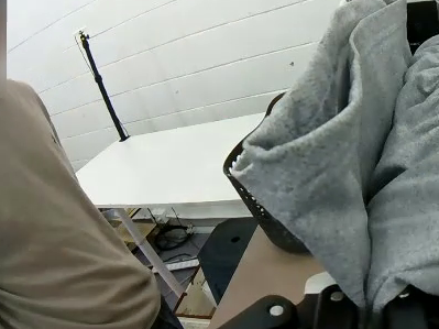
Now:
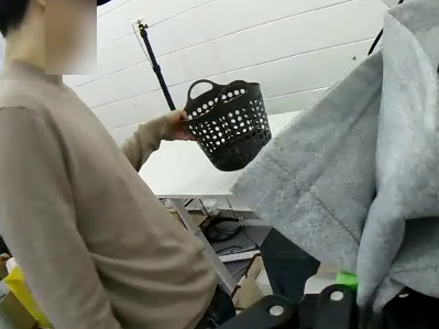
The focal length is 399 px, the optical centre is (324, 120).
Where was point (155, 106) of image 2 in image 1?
[101, 116]
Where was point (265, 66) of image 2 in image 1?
[208, 73]
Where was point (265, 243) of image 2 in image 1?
[203, 251]
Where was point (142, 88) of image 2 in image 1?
[89, 97]
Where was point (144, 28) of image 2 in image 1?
[86, 38]
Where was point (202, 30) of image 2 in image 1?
[145, 38]
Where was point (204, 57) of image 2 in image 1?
[146, 66]
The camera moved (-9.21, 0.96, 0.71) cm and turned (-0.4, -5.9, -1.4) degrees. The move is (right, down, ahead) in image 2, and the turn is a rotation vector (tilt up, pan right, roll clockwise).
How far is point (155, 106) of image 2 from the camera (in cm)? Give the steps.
In image 1: (101, 116)
Lens distortion: too large to triangulate
Depth ≈ 239.6 cm
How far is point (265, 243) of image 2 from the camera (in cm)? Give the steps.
In image 1: (203, 251)
Lens distortion: too large to triangulate
Depth ≈ 138.6 cm
